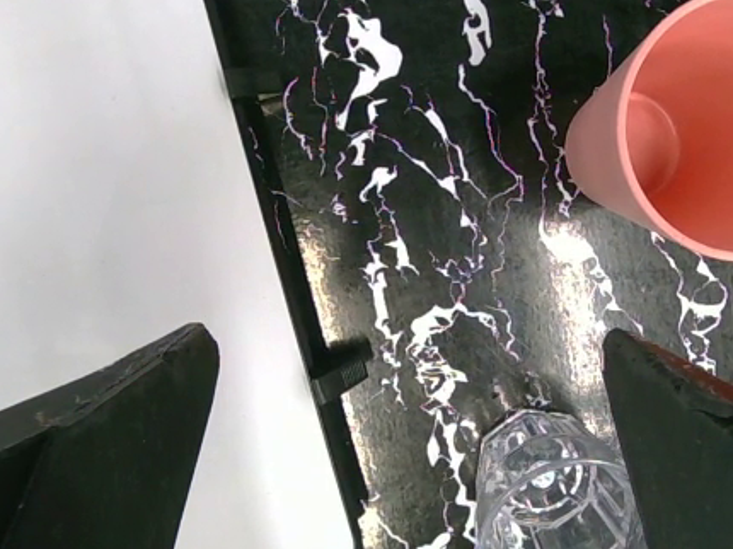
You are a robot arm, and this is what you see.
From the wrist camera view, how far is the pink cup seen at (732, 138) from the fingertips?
Around 8.2 inches to the pink cup seen at (732, 138).
